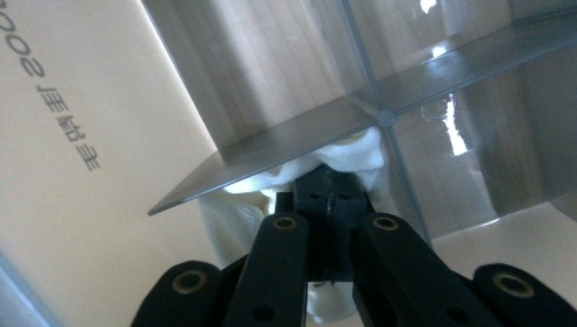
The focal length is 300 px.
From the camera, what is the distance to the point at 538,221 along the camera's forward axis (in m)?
0.120

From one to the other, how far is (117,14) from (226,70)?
4.0cm

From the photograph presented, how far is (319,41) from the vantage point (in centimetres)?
10.3

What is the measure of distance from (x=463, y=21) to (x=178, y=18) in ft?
0.319

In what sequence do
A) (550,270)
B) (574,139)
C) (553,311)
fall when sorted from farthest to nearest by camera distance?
(550,270), (574,139), (553,311)

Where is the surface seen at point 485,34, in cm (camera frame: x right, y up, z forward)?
(6.7, 4.4, 10.0)

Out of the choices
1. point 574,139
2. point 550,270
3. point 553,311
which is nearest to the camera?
point 553,311

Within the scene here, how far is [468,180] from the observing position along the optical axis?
116 millimetres

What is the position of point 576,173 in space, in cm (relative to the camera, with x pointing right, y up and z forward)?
(10.5, -0.4, 10.7)

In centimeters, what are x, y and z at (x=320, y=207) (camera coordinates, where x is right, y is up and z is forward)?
(0.9, -1.2, 7.9)

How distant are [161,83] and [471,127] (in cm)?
11.6

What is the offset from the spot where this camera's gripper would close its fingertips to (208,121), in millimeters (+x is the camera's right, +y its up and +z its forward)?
(-39, 22, 1)

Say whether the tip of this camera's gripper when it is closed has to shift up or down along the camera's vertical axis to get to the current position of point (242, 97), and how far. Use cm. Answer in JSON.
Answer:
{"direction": "up", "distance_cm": 3.1}

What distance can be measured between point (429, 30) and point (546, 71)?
0.040 metres

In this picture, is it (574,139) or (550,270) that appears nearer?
(574,139)

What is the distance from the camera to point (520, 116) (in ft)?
0.354

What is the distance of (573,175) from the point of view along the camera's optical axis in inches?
4.24

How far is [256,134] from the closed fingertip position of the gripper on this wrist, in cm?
2.7

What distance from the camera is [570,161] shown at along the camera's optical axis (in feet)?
0.347

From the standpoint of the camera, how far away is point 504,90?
0.105 m

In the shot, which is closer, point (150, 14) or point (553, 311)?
point (553, 311)

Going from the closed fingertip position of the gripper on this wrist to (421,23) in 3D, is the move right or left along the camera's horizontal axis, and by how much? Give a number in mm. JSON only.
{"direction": "right", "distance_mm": 36}

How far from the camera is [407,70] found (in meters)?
0.105

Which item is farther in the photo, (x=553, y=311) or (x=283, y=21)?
(x=283, y=21)

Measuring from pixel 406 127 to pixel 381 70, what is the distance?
0.076ft

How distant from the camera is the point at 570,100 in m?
0.093
